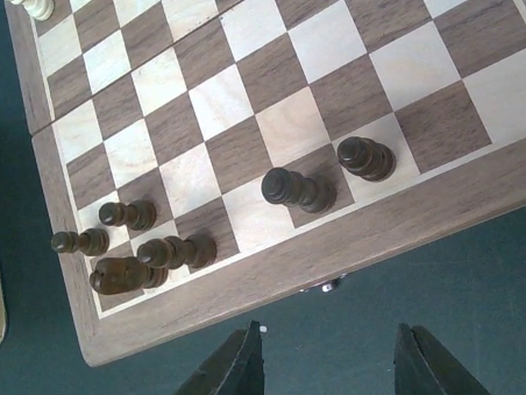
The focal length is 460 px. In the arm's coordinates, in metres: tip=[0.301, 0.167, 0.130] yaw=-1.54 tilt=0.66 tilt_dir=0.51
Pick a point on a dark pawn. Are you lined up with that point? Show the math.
Dark pawn: at (368, 159)
Spot straight below the gripper: (417, 296)
Offset right in the image ~ -0.006 m
Offset up in the image ~ 0.052 m
Image right, in the arm's axes = (cos(yaw), sin(yaw)) = (cos(-1.54), sin(-1.54)) = (0.031, -1.000)
Image up, in the arm's axes = (-sin(yaw), cos(yaw)) = (1.000, 0.031)
Move = offset right * image right + offset up * image up = -0.006 * (0.031, -1.000) + 0.052 * (1.000, 0.031) = (0.052, 0.008) m
New position = tip + move = (0.301, 0.167) + (0.052, 0.008) = (0.353, 0.175) m
Distance to move = sqrt(0.052**2 + 0.008**2) = 0.053 m
Lined up (within 0.02 m)? 0.053 >= 0.02, so no
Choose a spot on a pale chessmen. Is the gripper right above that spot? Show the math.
Pale chessmen: at (38, 5)
Spot straight below the gripper: (417, 296)
Offset right in the image ~ -0.216 m
Offset up in the image ~ 0.170 m
Image right, in the arm's axes = (cos(yaw), sin(yaw)) = (cos(-1.54), sin(-1.54)) = (0.031, -1.000)
Image up, in the arm's axes = (-sin(yaw), cos(yaw)) = (1.000, 0.031)
Move = offset right * image right + offset up * image up = -0.216 * (0.031, -1.000) + 0.170 * (1.000, 0.031) = (0.163, 0.221) m
New position = tip + move = (0.301, 0.167) + (0.163, 0.221) = (0.464, 0.388) m
Distance to move = sqrt(0.163**2 + 0.221**2) = 0.275 m
Lined up (within 0.02 m)? 0.275 >= 0.02, so no
